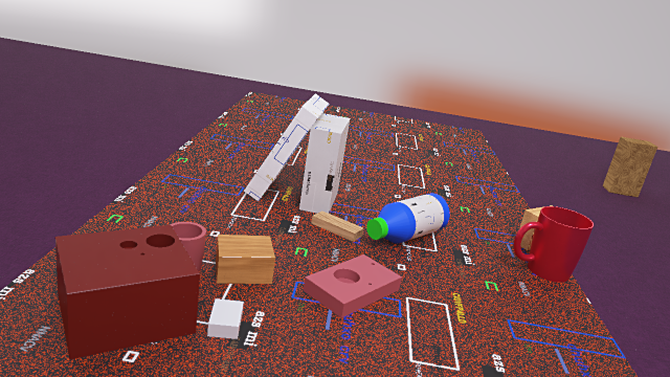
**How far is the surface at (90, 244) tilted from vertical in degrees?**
90°

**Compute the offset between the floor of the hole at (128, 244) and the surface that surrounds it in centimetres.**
0.8 centimeters

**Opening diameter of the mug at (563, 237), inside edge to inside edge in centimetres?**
6.9 centimeters

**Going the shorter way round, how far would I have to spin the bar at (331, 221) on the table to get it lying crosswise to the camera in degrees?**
33°

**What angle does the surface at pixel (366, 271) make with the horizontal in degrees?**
0°

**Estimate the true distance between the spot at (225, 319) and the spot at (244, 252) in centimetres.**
10.5 centimeters

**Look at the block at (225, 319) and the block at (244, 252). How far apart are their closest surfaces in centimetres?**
5.4 centimeters

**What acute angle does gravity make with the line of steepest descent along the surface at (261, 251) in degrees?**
89°

